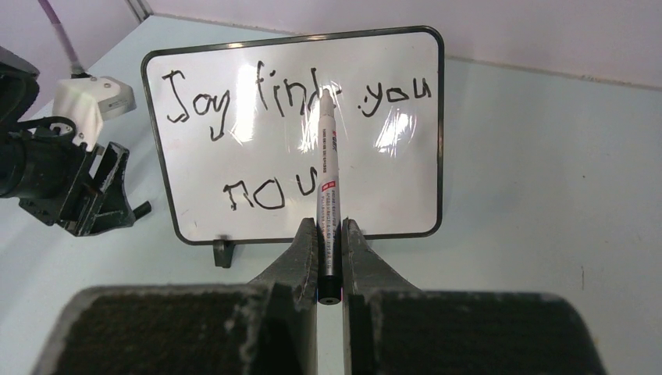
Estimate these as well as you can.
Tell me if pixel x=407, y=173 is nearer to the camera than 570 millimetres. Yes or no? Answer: yes
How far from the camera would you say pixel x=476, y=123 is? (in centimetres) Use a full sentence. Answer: In this image, the depth of pixel x=476, y=123 is roughly 47.3 centimetres.
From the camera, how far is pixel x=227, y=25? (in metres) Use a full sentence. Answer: The depth of pixel x=227, y=25 is 0.690 metres.
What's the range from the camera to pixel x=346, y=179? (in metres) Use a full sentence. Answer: From the lens, pixel x=346, y=179 is about 0.355 metres away.
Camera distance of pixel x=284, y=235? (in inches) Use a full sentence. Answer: Looking through the camera, pixel x=284, y=235 is about 14.7 inches away.
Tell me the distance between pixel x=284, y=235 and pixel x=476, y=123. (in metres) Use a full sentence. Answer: The distance of pixel x=284, y=235 from pixel x=476, y=123 is about 0.311 metres.
